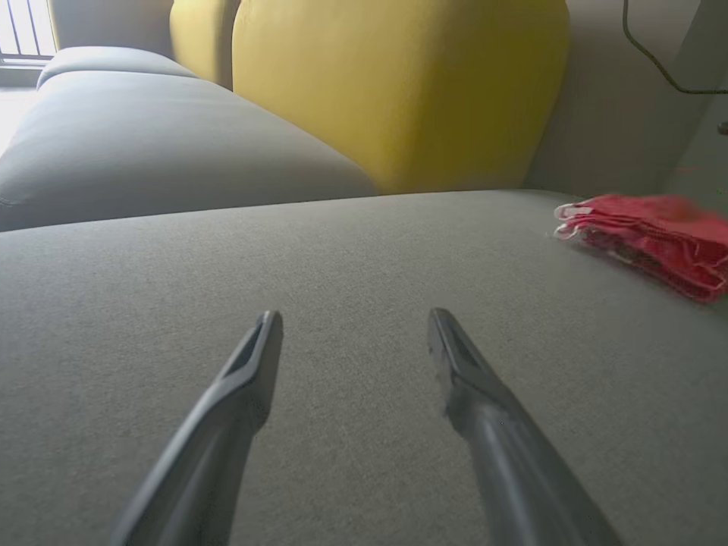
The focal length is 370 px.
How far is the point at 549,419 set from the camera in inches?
7.39

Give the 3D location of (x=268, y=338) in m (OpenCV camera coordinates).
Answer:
(-0.024, 0.017, 0.092)

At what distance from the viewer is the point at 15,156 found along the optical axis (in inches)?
19.10

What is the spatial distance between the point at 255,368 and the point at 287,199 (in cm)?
52.8

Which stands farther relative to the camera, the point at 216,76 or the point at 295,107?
the point at 216,76

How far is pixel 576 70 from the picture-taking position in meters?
0.70

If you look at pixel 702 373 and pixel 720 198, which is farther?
pixel 720 198

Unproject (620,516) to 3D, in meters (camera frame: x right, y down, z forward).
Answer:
(0.111, 0.106, 0.154)

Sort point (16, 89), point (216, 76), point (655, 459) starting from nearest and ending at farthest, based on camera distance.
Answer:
point (655, 459), point (216, 76), point (16, 89)

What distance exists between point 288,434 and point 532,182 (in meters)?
0.81

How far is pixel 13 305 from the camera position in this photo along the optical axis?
7.62 inches

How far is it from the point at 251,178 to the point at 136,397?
0.45 m

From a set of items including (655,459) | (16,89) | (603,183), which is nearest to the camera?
(655,459)

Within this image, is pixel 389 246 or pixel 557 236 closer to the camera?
pixel 389 246

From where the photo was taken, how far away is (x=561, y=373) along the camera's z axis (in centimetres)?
21.9

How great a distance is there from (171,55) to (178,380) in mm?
2725

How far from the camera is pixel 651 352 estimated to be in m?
0.26

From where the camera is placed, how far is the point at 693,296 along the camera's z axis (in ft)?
1.07

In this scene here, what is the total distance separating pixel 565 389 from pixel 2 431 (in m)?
0.27

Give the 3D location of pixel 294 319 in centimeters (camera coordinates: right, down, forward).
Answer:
(-4.1, 2.8, 21.7)

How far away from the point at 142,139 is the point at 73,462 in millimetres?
563

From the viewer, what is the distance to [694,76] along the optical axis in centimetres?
63.6

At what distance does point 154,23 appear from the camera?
2.16 m
